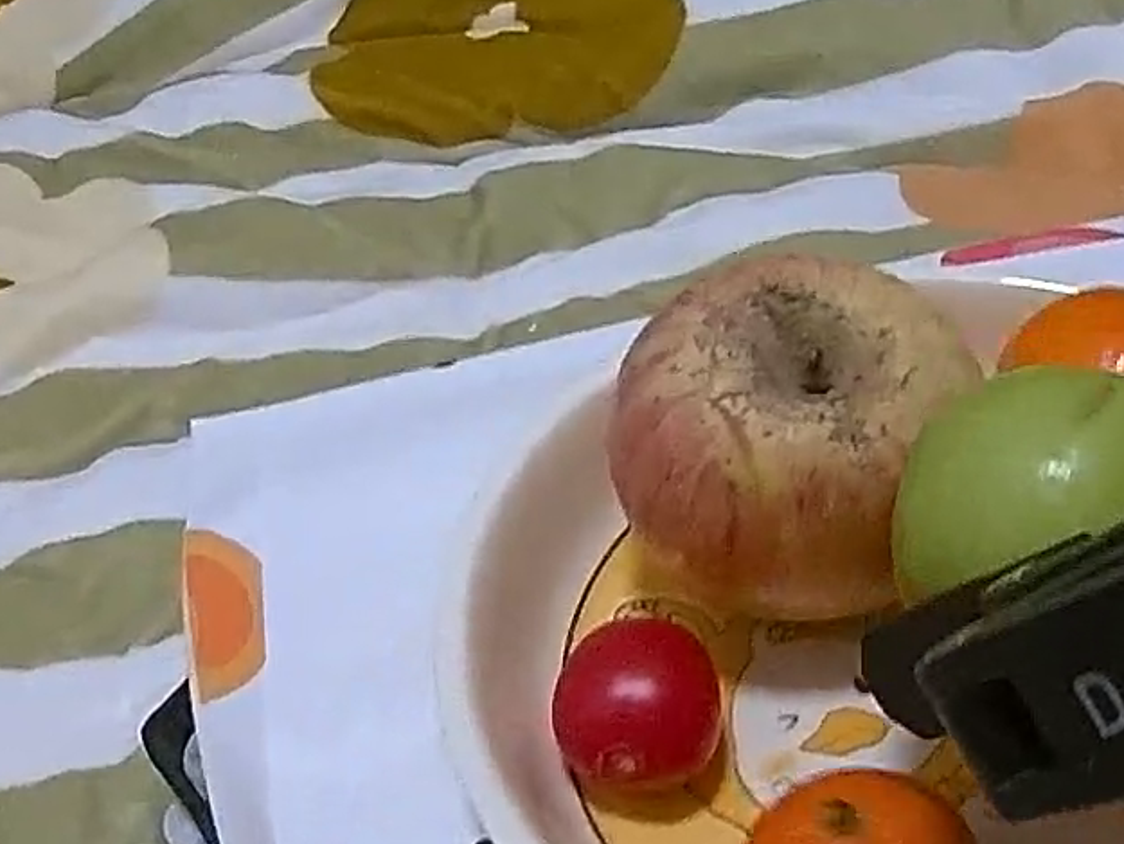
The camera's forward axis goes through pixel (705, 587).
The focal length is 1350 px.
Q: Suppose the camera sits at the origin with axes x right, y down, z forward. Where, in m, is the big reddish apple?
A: (0.020, -0.030, 0.228)
